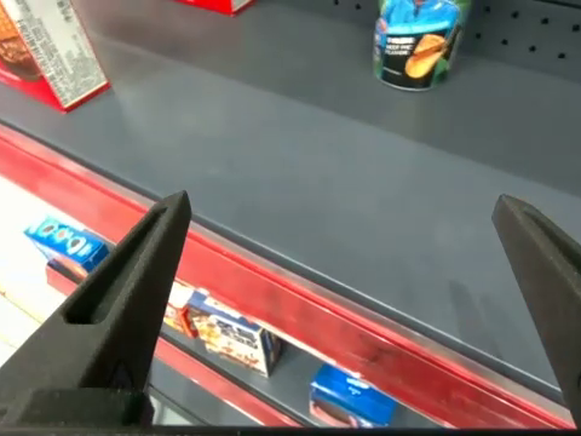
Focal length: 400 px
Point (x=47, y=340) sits 7.4 cm from the camera.
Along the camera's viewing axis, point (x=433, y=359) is 19.7 cm out.
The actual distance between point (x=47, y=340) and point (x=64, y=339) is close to 0.3 cm.
